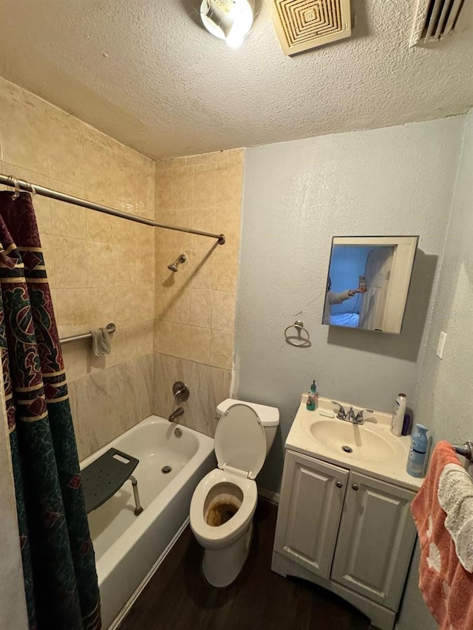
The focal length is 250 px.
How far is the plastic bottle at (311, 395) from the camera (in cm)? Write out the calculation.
Edges: (314, 380), (309, 410)
Physical span ≈ 19.1 cm
Span in pixels = √((314 - 309)² + (410 - 380)²) = 30 px
Distance from the camera = focal length · physical span / span in pixels = 250 · 19.1 / 30 = 159.2 cm
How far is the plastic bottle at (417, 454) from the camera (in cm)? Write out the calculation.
Edges: (422, 424), (414, 477)
Physical span ≈ 22.4 cm
Span in pixels = √((422 - 414)² + (477 - 424)²) = 54 px
Distance from the camera = focal length · physical span / span in pixels = 250 · 22.4 / 54 = 103.7 cm
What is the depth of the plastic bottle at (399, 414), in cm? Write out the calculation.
Edges: (402, 393), (395, 435)
Physical span ≈ 22.6 cm
Span in pixels = √((402 - 395)² + (435 - 393)²) = 43 px
Distance from the camera = focal length · physical span / span in pixels = 250 · 22.6 / 43 = 131.4 cm
